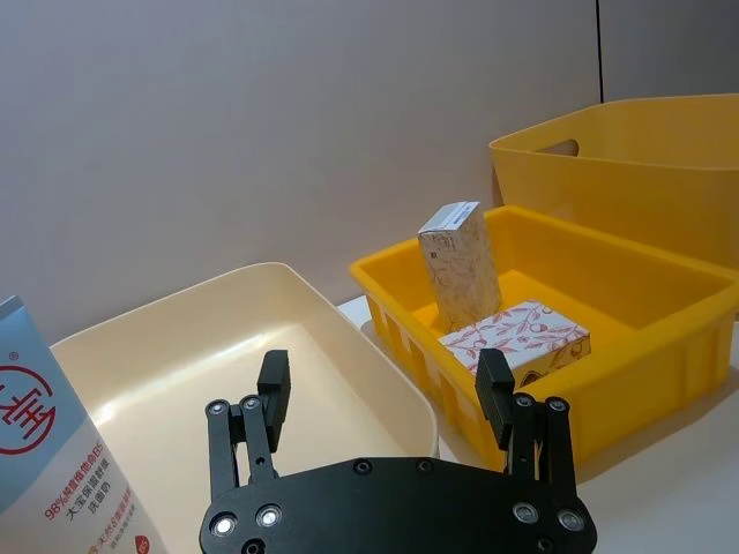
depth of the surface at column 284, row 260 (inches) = 18.8
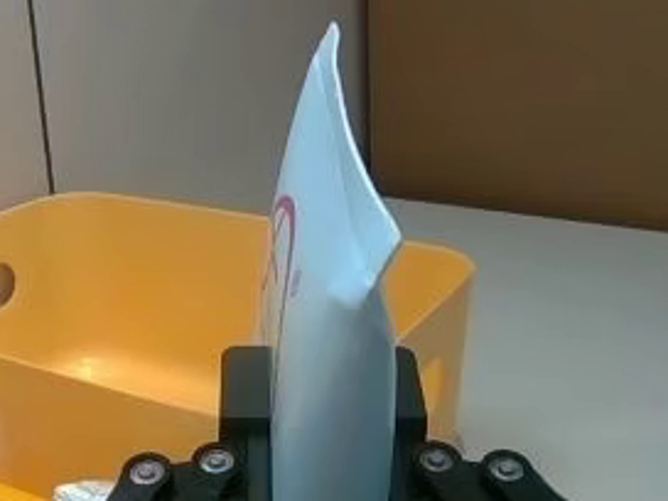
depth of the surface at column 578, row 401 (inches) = 23.8
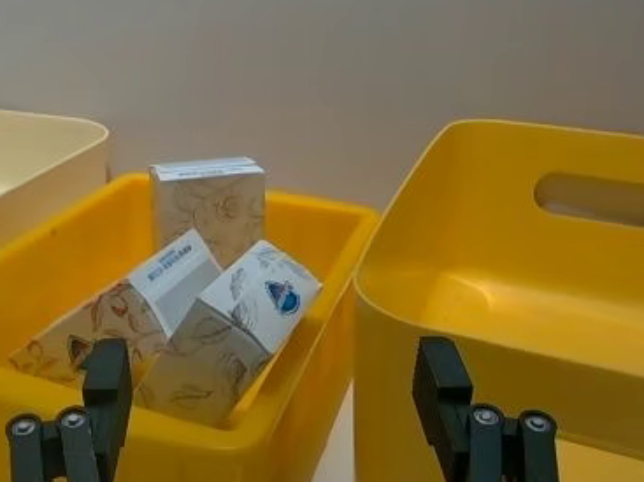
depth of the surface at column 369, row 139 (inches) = 19.7
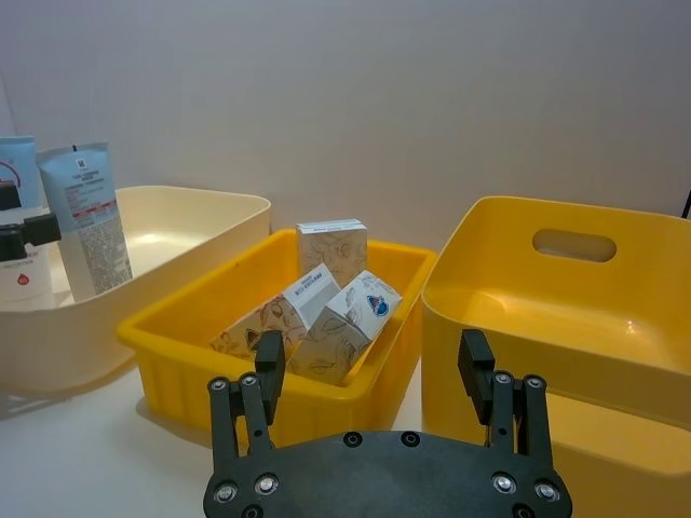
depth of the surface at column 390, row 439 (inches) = 4.6
